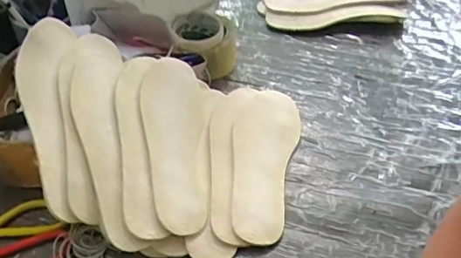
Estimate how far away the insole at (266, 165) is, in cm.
67.3
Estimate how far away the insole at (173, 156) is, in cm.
63.9
